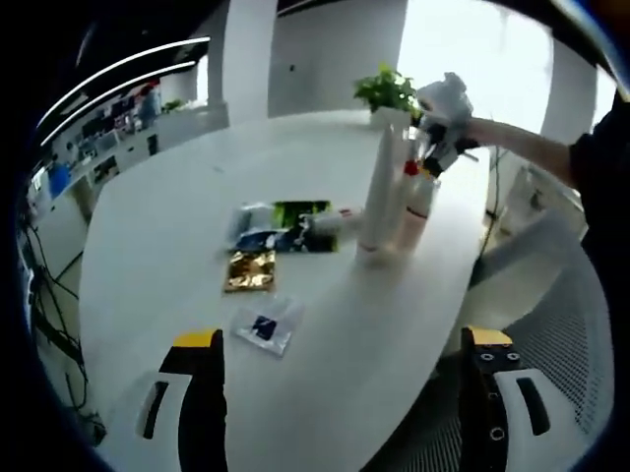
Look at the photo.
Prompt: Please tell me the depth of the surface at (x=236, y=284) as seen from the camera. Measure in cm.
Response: 22.6 centimetres.

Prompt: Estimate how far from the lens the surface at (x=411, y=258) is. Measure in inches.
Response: 11.2 inches.

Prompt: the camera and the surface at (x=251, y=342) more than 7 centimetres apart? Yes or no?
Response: Yes.

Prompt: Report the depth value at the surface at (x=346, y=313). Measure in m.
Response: 0.215 metres.

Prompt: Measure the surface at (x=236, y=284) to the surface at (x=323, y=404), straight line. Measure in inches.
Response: 6.4 inches.

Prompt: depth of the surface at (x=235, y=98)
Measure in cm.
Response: 191.5 centimetres.

